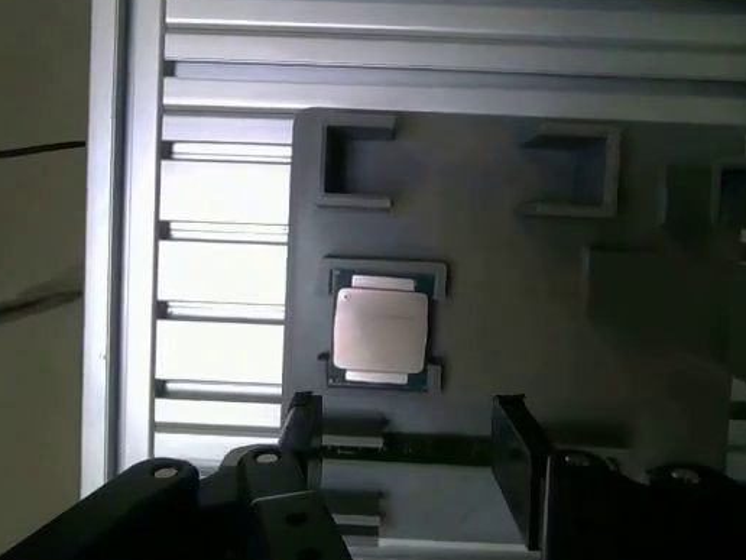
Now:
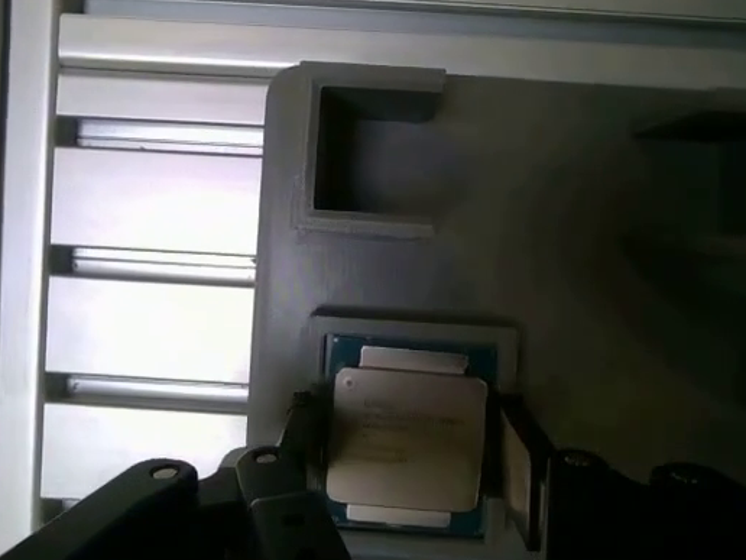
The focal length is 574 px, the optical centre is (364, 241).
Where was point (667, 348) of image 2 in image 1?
[540, 274]
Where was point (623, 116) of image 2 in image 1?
[510, 133]
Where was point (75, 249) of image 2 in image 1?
[173, 223]
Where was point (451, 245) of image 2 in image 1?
[407, 214]
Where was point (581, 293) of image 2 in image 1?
[487, 241]
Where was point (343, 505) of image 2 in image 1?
[343, 370]
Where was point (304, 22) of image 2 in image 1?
[314, 79]
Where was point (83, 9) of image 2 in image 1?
[175, 72]
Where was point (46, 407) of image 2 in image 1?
[158, 322]
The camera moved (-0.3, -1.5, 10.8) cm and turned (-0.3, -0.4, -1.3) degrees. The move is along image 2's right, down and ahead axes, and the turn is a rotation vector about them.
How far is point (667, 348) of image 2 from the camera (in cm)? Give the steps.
Same point in image 1: (540, 274)
Lens distortion: small
Corrected for the turn = (540, 274) rotated by (0.3, 0.4, 1.3) degrees = (544, 275)
Shift in x = 544 - 667 = -123 px
Pixels from centre = 544 - 364 = 180 px
Depth = (focal length * move right - pixels from centre * move ahead) / shift = (574 * (-0.3) - 180 * 10.8) / (-123) = (-172.2 - 1944) / (-123) = -2116.2 / (-123) = 17.2 cm
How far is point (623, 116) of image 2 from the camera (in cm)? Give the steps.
Same point in image 1: (510, 133)
Lens distortion: small
Corrected for the turn = (510, 133) rotated by (0.3, 0.4, 1.3) degrees = (517, 133)
Shift in x = 517 - 623 = -106 px
Pixels from centre = 517 - 364 = 153 px
Depth = (focal length * move right - pixels from centre * move ahead) / shift = (574 * (-0.3) - 153 * 10.8) / (-106) = (-172.2 - 1652.4) / (-106) = -1824.6 / (-106) = 17.2 cm
